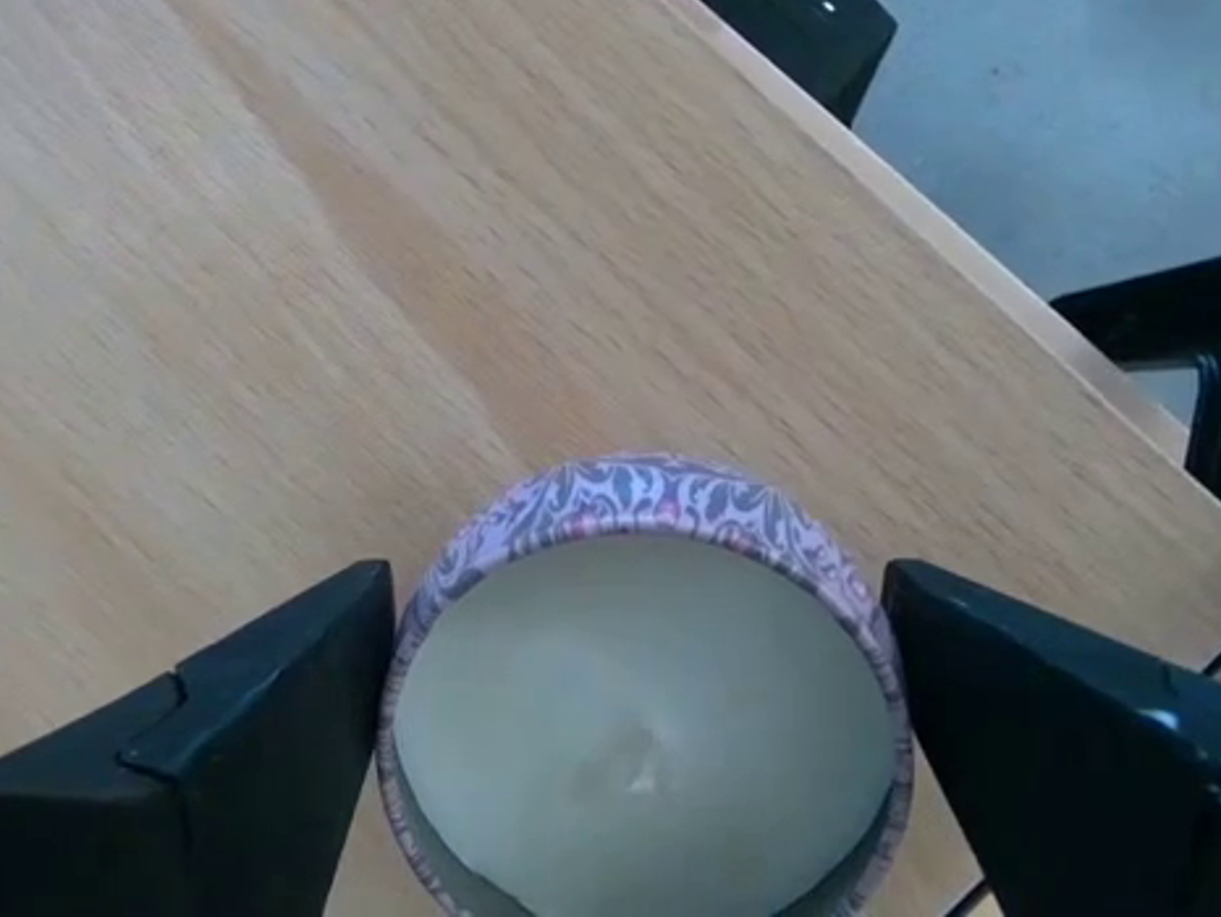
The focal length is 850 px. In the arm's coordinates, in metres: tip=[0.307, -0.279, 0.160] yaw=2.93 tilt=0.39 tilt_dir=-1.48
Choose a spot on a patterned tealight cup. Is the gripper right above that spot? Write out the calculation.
Patterned tealight cup: pixel (635, 682)
Going straight down, the gripper lands at: (656, 589)
Offset right in the picture: about -0.001 m
Offset up in the picture: about -0.007 m
Picture right, in the arm's axes = (cos(yaw), sin(yaw)) = (cos(2.93), sin(2.93)) = (-0.978, 0.210)
Picture up, in the arm's axes = (-sin(yaw), cos(yaw)) = (-0.210, -0.978)
Move = offset right * picture right + offset up * picture up = -0.001 * (-0.978, 0.210) + (-0.007) * (-0.210, -0.978) = (0.002, 0.007) m
Goal = tip + move = (0.307, -0.279) + (0.002, 0.007) = (0.309, -0.272) m
Length of the move = sqrt(0.002^2 + 0.007^2) = 0.007 m
Lined up (within 0.02 m)? 0.007 < 0.02, so yes
